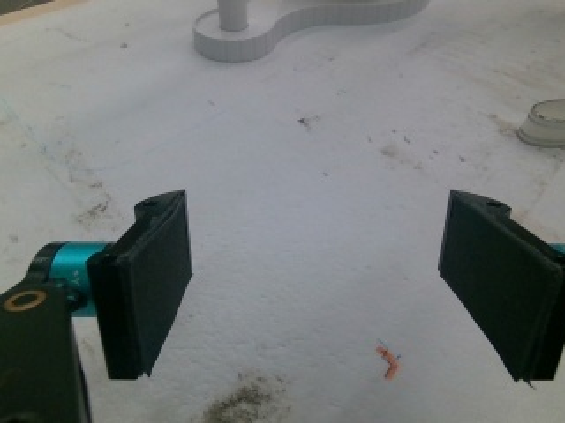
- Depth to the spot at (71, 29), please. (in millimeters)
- Close to 300 millimeters.
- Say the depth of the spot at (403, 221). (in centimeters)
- I'd estimate 17.7 centimeters.
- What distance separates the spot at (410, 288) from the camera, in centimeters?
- Around 15.3 centimeters.
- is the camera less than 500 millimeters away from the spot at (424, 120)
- Yes
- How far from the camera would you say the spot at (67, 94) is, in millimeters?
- Somewhere near 241 millimeters.
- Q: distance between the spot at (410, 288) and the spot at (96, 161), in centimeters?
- About 16.6 centimeters, straight-line.
